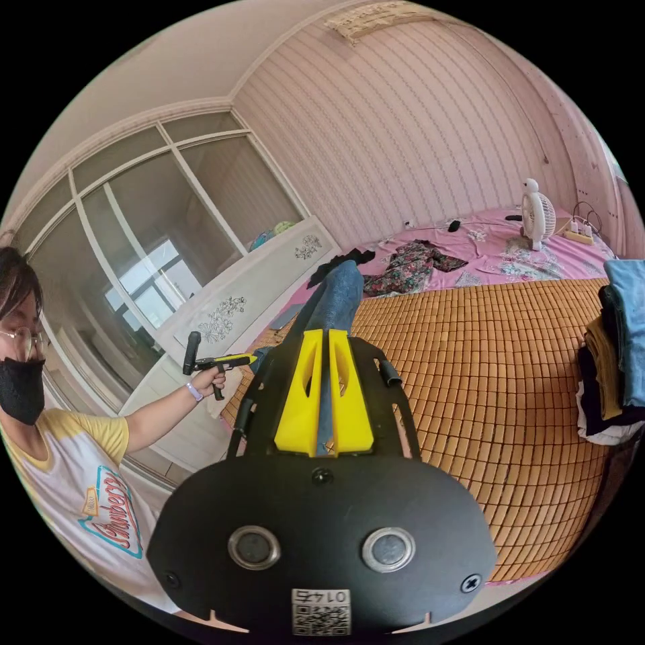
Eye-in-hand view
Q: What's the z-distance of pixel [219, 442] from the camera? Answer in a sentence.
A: As far as I can tell, pixel [219, 442] is 1.30 m from the camera.
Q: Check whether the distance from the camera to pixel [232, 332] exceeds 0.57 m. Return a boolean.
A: True
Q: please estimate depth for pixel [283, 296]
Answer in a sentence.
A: As far as I can tell, pixel [283, 296] is 1.56 m from the camera.
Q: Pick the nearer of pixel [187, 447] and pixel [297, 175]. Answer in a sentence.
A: Between pixel [187, 447] and pixel [297, 175], the one closer to the camera is pixel [187, 447].
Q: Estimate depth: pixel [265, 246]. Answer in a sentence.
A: Along the camera's viewing axis, pixel [265, 246] is 1.48 m out.
